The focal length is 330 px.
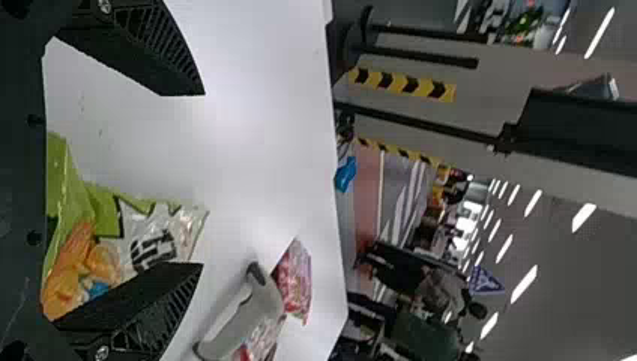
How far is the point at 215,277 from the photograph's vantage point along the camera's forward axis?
1.580 feet

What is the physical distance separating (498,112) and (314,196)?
194.1 cm

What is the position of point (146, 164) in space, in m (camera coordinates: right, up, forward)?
(-0.170, 0.014, 0.321)

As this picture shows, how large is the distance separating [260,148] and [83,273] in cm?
26.9

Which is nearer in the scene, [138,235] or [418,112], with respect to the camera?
[138,235]

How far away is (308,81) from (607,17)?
8.786 metres

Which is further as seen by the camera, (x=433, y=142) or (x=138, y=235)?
(x=433, y=142)

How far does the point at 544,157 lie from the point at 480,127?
96.1cm

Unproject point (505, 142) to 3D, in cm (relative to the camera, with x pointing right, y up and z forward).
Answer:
(81.4, 16.1, 141.2)

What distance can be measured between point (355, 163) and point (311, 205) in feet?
7.731

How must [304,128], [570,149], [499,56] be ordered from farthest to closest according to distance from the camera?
[499,56] → [570,149] → [304,128]

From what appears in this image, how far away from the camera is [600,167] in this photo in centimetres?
130.3

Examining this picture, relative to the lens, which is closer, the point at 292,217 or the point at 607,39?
the point at 292,217

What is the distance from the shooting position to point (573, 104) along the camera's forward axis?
131.4 centimetres

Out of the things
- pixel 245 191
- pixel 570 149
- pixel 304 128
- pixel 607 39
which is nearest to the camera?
pixel 245 191

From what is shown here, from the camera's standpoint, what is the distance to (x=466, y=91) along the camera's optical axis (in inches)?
87.16

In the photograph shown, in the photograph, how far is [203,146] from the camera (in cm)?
38.3

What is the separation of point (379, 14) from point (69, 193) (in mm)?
2911

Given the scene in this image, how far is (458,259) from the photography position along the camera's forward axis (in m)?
11.690

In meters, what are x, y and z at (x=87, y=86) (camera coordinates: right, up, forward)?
(-0.182, 0.073, 0.254)

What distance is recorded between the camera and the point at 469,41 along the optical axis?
2331 millimetres

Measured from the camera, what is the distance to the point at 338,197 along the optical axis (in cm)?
318.6

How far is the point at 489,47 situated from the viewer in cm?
255.2
